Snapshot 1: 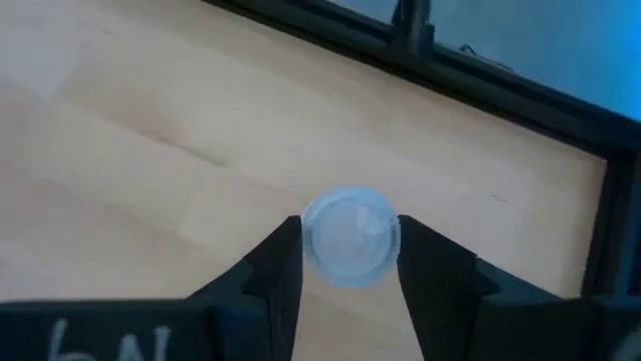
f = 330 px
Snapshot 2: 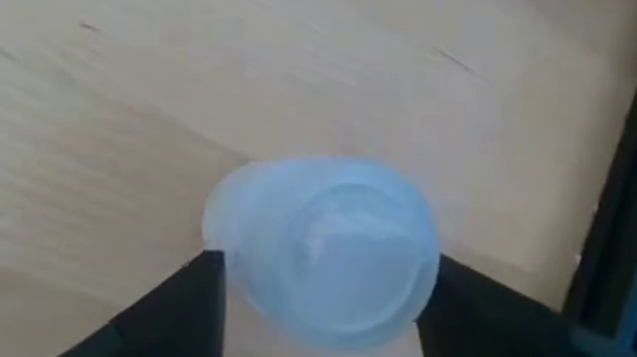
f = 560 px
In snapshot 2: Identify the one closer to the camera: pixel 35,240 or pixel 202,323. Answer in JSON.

{"value": "pixel 202,323"}

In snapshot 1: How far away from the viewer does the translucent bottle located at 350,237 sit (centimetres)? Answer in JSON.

{"value_cm": 10.4}

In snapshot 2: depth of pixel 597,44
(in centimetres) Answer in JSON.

{"value_cm": 18.3}

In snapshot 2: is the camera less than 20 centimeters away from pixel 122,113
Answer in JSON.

{"value": true}

